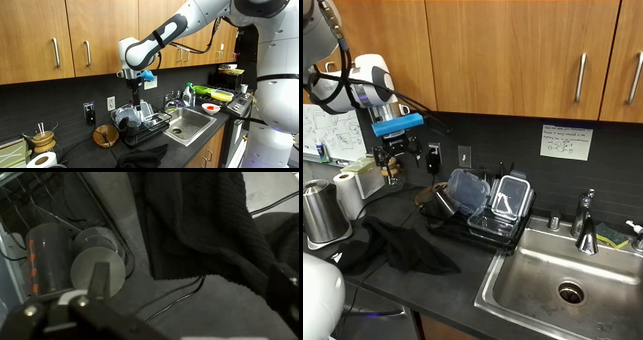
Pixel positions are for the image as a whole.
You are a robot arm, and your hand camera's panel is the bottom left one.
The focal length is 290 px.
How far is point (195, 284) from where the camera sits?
51.5 cm

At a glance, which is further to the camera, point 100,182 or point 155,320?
point 155,320

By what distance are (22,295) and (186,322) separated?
0.911 ft

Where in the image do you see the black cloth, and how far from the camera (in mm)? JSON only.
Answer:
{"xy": [199, 215], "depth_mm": 429}

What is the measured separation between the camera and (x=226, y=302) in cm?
52.2

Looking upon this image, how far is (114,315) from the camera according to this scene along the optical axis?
0.329 ft

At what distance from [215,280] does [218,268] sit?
0.316 ft

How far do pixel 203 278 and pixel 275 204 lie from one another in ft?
0.546

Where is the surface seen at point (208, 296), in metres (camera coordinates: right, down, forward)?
(0.102, 0.070, 0.519)

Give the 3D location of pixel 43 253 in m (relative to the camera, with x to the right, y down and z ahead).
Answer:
(-0.138, -0.003, 0.377)

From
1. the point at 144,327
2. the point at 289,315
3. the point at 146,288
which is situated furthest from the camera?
the point at 146,288

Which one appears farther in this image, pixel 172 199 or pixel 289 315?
pixel 172 199

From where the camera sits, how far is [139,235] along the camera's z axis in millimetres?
495

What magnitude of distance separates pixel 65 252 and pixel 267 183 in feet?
1.090

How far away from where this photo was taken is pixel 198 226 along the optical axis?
1.409 feet

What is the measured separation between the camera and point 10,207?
440mm

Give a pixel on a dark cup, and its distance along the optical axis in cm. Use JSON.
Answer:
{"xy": [50, 259], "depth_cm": 37.4}

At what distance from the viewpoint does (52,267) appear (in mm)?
368

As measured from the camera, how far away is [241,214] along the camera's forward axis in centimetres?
37.5
